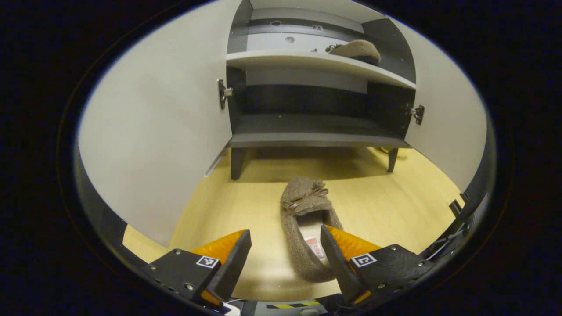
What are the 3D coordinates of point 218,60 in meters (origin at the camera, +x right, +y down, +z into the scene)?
(-0.108, -0.197, 0.167)

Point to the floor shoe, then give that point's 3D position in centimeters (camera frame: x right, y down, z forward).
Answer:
(305, 228), at (4.4, 14.0, 22.3)

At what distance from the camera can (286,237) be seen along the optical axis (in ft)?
0.700

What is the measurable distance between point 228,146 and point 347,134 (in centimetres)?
26.4

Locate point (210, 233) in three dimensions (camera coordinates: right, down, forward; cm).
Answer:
(-13.4, 15.8, 20.9)

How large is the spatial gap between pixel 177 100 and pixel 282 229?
0.894 ft

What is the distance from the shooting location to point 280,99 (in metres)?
0.447

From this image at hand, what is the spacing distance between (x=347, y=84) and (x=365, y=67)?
27.1 cm

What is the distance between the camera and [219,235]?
20.7 centimetres

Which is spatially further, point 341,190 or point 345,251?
point 341,190

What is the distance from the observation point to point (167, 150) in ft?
0.354

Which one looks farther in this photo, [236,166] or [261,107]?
[261,107]

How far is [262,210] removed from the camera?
10.38 inches

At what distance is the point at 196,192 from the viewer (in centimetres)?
30.0

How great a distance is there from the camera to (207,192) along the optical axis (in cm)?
30.3

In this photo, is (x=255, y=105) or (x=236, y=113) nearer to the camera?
(x=236, y=113)

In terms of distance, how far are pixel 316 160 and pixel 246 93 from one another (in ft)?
1.149

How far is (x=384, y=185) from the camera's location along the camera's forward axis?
0.305 metres
